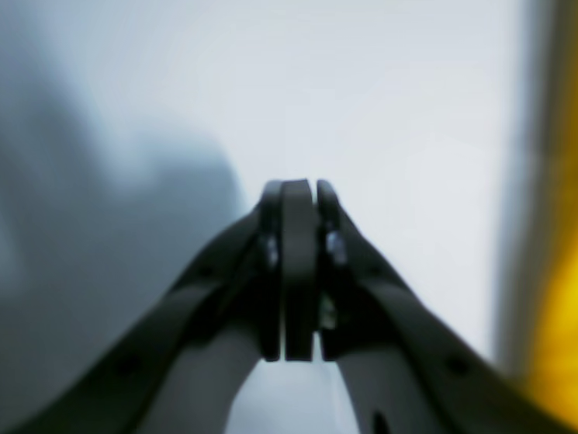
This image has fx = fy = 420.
Input: The spot at x=132, y=85 vs the spot at x=542, y=251, which is nearer the lens?
Output: the spot at x=542, y=251
Input: For this photo, is the spot at x=287, y=128 or the spot at x=289, y=218 closer to the camera?
Output: the spot at x=289, y=218
Input: How far from the spot at x=287, y=128 is the spot at x=528, y=204, in cm? No need to be exact.
Output: 9 cm
